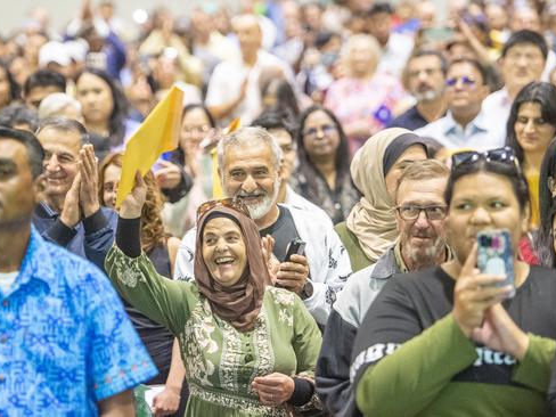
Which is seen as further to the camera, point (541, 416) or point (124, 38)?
point (124, 38)

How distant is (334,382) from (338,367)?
47mm

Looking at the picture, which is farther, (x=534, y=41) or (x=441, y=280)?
(x=534, y=41)

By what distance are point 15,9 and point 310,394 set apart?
23.4 metres

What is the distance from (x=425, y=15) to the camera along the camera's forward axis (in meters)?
20.7

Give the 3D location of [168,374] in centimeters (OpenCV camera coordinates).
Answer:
(-47, 71, 907)

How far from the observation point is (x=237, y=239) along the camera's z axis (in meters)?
7.74

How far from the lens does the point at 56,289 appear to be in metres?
5.54

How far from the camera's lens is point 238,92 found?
1711 cm

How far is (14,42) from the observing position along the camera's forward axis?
68.7ft

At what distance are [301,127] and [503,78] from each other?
2.93 meters

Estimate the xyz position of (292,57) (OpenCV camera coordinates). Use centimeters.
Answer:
(14, -153, 2161)

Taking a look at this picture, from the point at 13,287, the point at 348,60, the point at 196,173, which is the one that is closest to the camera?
the point at 13,287

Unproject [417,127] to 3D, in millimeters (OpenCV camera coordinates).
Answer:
(905, -528, 13848)

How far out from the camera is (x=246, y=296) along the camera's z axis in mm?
7636

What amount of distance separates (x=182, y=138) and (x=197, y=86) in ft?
18.7

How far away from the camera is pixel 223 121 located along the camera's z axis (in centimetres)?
1694

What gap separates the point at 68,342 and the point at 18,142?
1.83 ft

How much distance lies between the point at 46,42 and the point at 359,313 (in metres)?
14.0

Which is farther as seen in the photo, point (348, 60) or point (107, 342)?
point (348, 60)

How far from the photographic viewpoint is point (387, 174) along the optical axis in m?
9.06

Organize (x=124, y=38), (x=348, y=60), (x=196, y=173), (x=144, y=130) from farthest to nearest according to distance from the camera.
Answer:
(x=124, y=38)
(x=348, y=60)
(x=196, y=173)
(x=144, y=130)

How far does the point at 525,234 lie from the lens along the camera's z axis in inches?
236
